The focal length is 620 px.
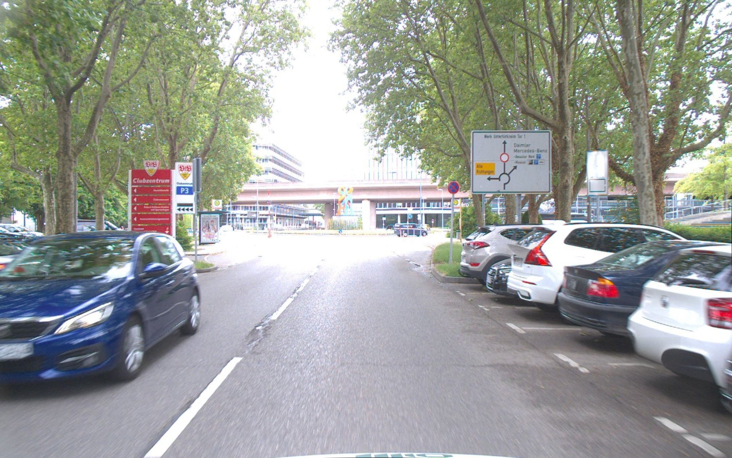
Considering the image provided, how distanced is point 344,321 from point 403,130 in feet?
103

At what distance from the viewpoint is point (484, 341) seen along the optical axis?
27.8 ft

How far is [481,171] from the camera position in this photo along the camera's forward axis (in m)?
19.5

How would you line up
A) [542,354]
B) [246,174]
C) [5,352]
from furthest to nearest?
[246,174] → [542,354] → [5,352]

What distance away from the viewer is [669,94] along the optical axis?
26209mm

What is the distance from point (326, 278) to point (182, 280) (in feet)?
33.5

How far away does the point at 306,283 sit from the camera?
16.9m

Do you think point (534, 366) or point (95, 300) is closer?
point (95, 300)

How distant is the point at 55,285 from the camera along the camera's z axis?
20.3ft

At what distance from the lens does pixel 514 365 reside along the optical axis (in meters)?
7.06

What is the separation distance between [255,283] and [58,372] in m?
10.4

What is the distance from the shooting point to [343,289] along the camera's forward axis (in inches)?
602

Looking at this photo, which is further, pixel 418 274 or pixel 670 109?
pixel 670 109

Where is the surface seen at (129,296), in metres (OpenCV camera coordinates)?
(-2.53, 0.71, 6.41)

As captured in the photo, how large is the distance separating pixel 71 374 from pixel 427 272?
1568 centimetres

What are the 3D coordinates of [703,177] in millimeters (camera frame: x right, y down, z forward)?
(32467, -4461, 60207)

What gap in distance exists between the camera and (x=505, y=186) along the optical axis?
19.5m

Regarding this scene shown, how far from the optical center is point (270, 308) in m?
11.7

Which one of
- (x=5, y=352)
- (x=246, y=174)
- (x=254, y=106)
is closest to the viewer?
(x=5, y=352)

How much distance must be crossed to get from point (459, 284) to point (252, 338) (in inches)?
359

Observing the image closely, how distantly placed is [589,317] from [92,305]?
5868 mm

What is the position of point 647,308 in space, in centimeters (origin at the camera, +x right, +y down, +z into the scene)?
(284, 81, 634)
